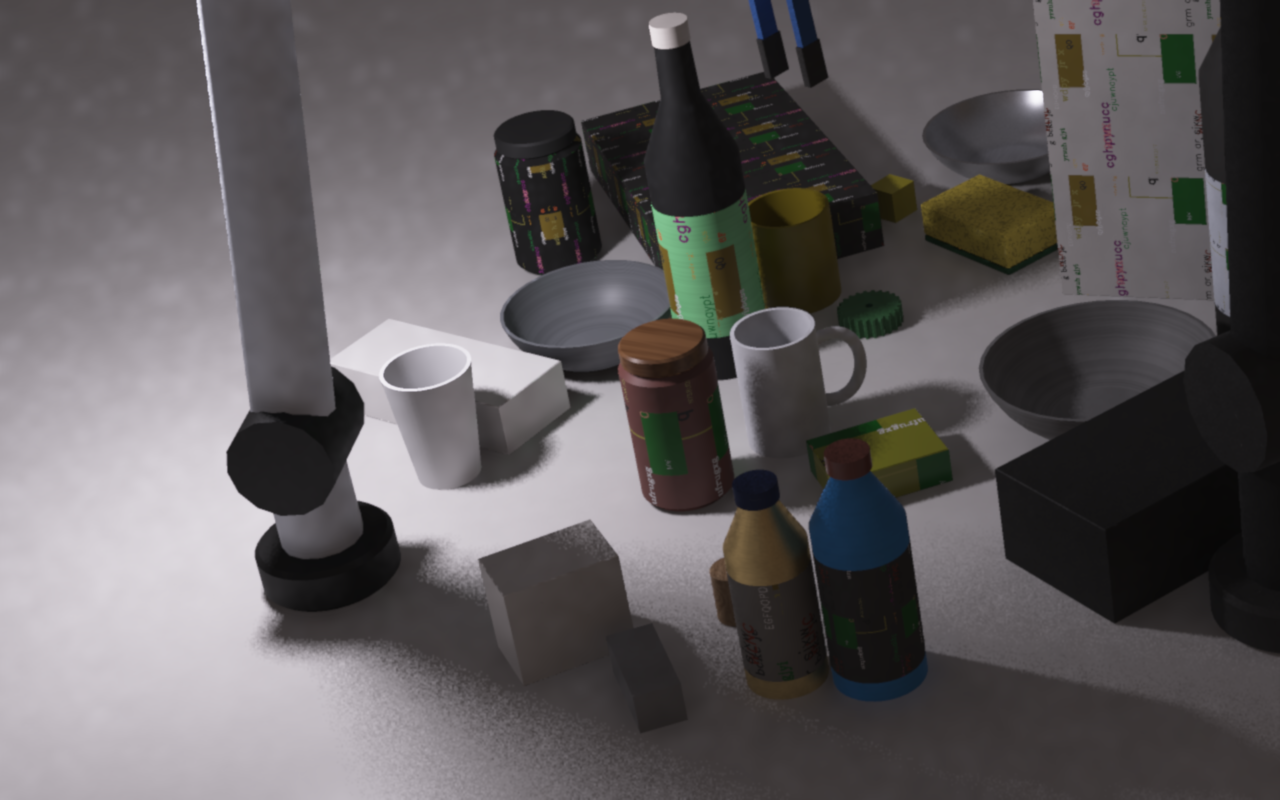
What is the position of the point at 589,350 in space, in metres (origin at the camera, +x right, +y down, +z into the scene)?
(-0.041, -0.040, 2.239)

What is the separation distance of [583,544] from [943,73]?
0.940 m

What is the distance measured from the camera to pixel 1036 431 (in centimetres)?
203.8

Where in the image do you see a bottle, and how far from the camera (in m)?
[773, 592], 1.812 m

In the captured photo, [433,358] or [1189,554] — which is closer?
[1189,554]

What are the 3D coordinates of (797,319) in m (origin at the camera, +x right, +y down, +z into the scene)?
(0.121, -0.062, 2.123)

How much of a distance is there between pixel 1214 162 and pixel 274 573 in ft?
2.502

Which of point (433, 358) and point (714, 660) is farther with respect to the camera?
point (433, 358)

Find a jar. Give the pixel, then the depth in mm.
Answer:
(675, 415), 2032 mm

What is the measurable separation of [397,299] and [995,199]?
538 mm

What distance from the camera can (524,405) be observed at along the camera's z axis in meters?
2.198

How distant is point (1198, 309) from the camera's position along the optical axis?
221.4 centimetres

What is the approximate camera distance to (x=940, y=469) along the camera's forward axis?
2046 millimetres

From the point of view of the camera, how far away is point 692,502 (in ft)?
6.789

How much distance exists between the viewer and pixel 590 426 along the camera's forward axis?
221.4 cm

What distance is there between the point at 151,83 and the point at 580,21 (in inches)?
18.79

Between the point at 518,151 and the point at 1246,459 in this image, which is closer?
the point at 1246,459

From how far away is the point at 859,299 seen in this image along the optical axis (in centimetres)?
228.7

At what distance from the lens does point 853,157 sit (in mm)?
2562
